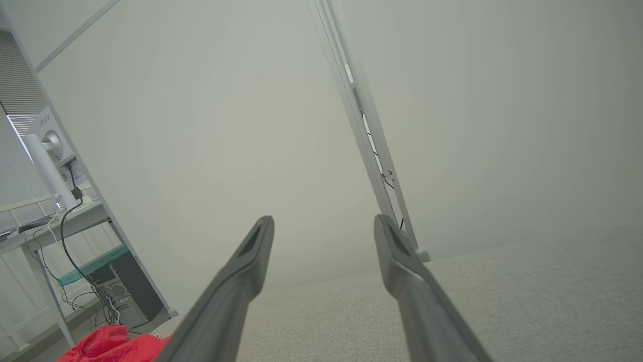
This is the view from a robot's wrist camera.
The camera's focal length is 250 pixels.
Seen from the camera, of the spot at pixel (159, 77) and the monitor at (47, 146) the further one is the monitor at (47, 146).
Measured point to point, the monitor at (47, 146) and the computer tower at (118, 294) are 93.1 centimeters apart.
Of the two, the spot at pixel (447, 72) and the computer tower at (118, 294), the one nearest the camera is the spot at pixel (447, 72).
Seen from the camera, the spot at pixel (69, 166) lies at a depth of 109.3 centimeters.
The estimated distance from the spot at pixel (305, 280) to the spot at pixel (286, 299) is 33.4 centimeters.
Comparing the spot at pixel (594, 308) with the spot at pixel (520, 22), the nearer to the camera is the spot at pixel (594, 308).
